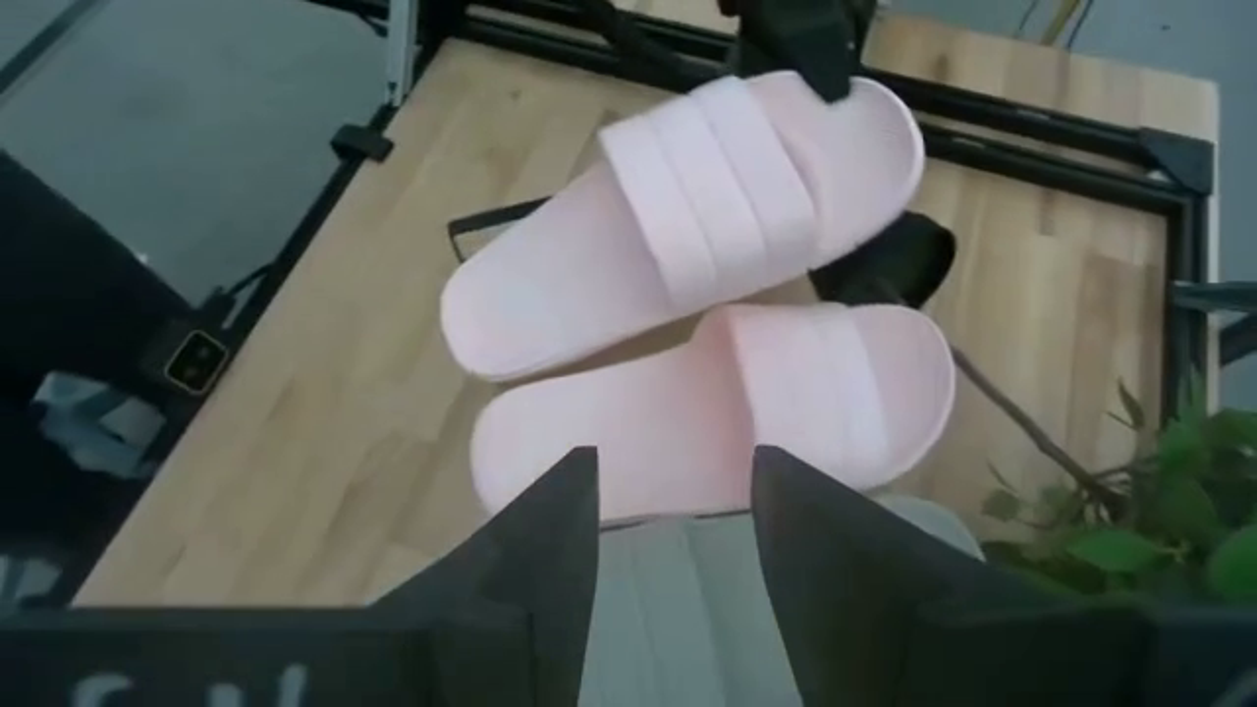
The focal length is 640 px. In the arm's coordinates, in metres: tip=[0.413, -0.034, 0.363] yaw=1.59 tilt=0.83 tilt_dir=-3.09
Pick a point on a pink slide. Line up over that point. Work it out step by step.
Pink slide: at (818, 380)
Where the gripper would land: (660, 590)
Gap right in the picture ≈ 0.075 m
Gap up in the picture ≈ 0.092 m
Picture right, in the arm's axes = (cos(yaw), sin(yaw)) = (cos(1.59), sin(1.59)) = (-0.019, 1.000)
Picture up, in the arm's axes = (-sin(yaw), cos(yaw)) = (-1.000, -0.019)
Move = gap right * picture right + gap up * picture up = 0.075 * (-0.019, 1.000) + 0.092 * (-1.000, -0.019) = (-0.093, 0.073) m
New position = tip + move = (0.413, -0.034) + (-0.093, 0.073) = (0.320, 0.039) m
Length of the move = sqrt((-0.093)^2 + 0.073^2) = 0.118 m
Lined up before the move (within 0.02 m)? 0.118 >= 0.02, so no
